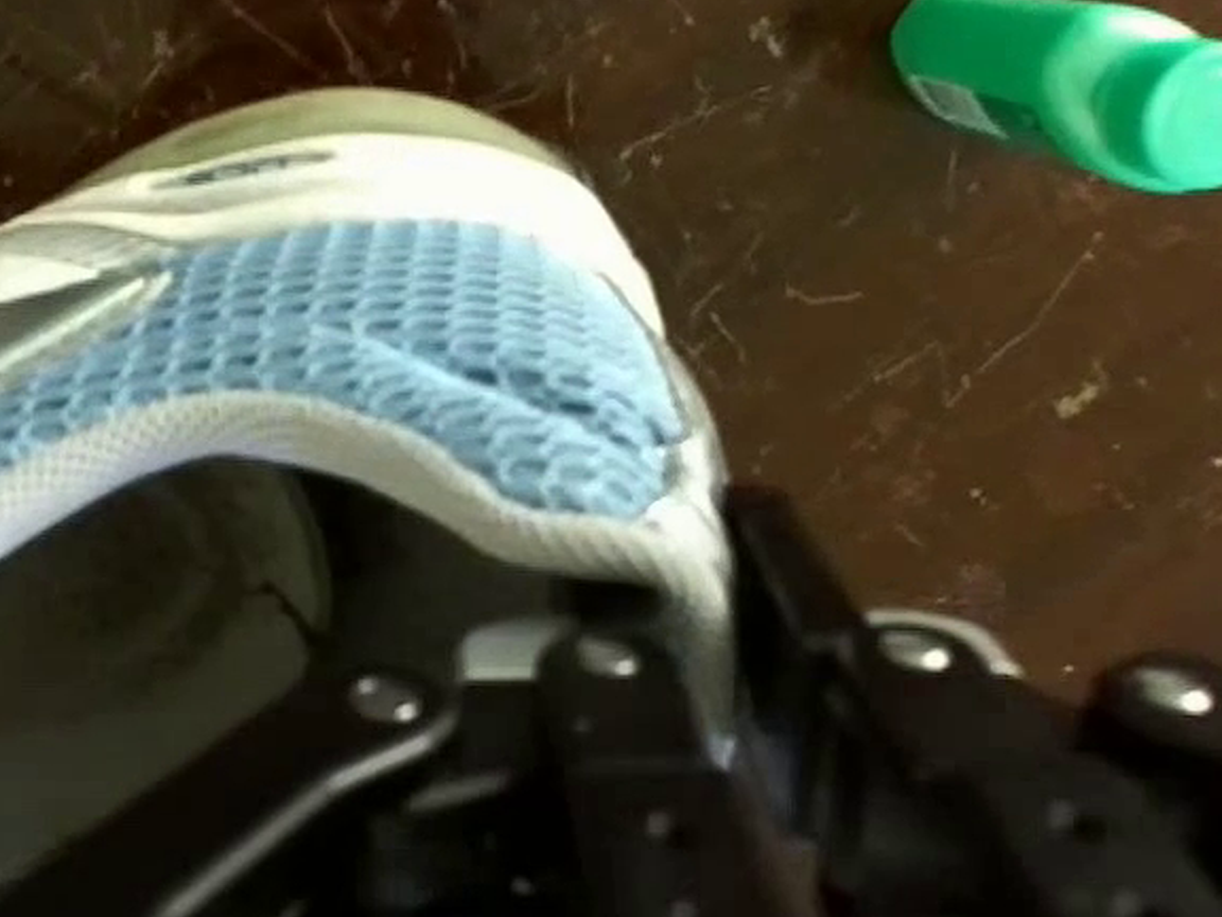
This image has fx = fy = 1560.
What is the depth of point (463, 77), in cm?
32.4
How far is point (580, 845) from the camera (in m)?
0.100
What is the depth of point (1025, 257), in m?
0.342
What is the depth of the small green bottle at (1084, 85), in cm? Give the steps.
Real size ≈ 2.8 cm
Edges: (1058, 160), (1114, 2)
Apparent size = √((1114 - 1058)² + (160 - 2)²) = 168 px
Distance = focal length × real size / apparent size = 1560 × 2.8 / 168 = 26.0 cm
